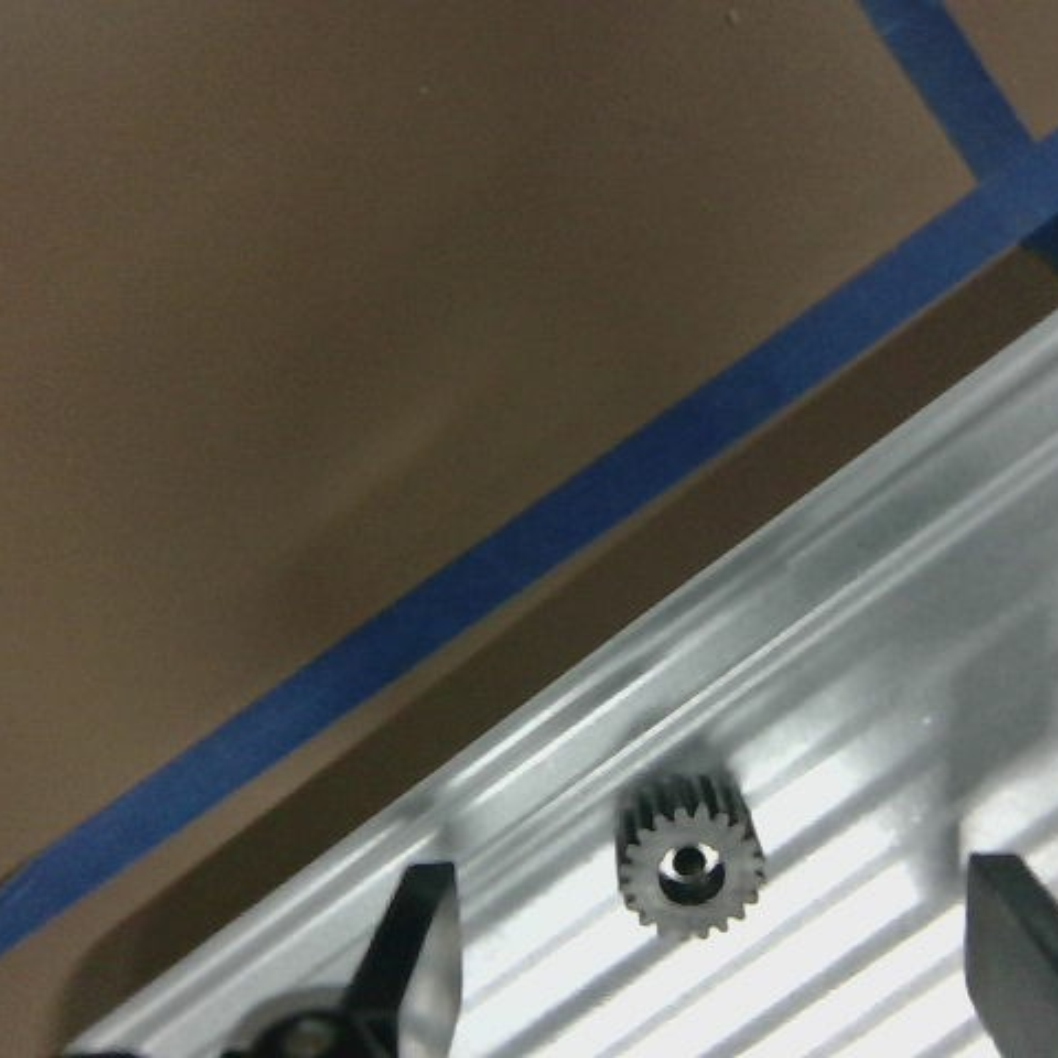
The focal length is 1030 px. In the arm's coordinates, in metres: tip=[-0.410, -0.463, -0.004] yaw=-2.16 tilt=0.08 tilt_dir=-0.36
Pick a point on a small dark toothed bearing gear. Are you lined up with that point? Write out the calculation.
Small dark toothed bearing gear: at (686, 862)
Where the gripper would land: (708, 897)
Gap right in the picture ≈ -0.003 m
Gap up in the picture ≈ 0.008 m
Picture right, in the arm's axes = (cos(yaw), sin(yaw)) = (cos(-2.16), sin(-2.16)) = (-0.556, -0.831)
Picture up, in the arm's axes = (-sin(yaw), cos(yaw)) = (0.831, -0.556)
Move = gap right × picture right + gap up × picture up = -0.003 × (-0.556, -0.831) + 0.008 × (0.831, -0.556) = (0.008, -0.002) m
Goal = tip + move = (-0.410, -0.463) + (0.008, -0.002) = (-0.402, -0.465) m
Length of the move = √(0.008² + (-0.002)²) = 0.008 m
Lined up (within 0.02 m)? 0.008 < 0.02, so yes
